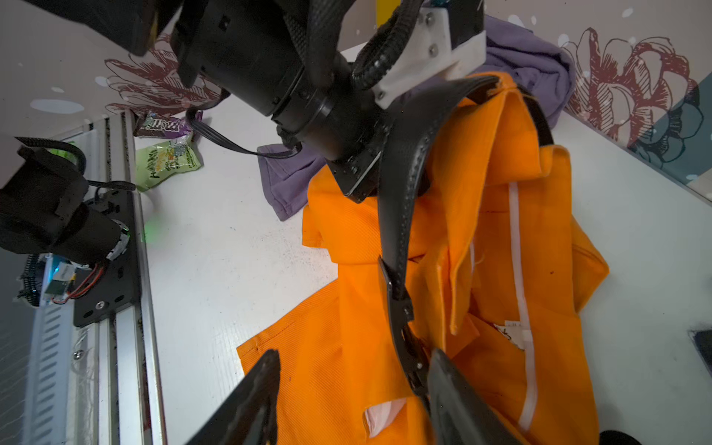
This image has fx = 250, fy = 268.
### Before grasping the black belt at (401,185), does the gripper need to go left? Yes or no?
No

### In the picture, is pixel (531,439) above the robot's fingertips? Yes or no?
No.

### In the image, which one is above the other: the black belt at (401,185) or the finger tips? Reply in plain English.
In the image, the black belt at (401,185) is above the finger tips.

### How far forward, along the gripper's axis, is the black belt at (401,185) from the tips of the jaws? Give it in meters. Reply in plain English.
To be level with the black belt at (401,185), the gripper must still advance 0.059 meters.

